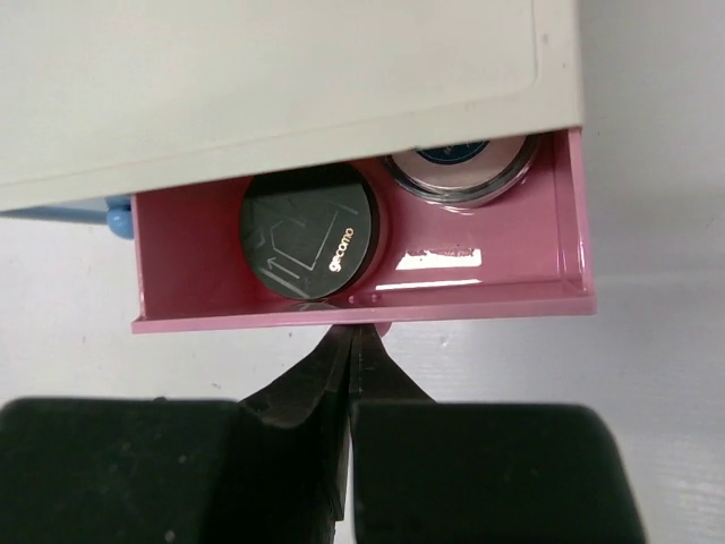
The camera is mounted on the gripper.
(1) Is the surface at (102, 112) less than 10 centimeters out from the lens? (yes/no)
Solution: No
(2) What depth does the camera see the round black compact at (310, 235) at, in centimetres?
Solution: 16.8 centimeters
(3) Depth to the white box at (284, 81), please. Measure in centimetres.
Solution: 13.3 centimeters
(4) Can you tell if the pink drawer at (363, 308) is closer to the camera than the surface at (76, 152)? (yes/no)
Solution: Yes
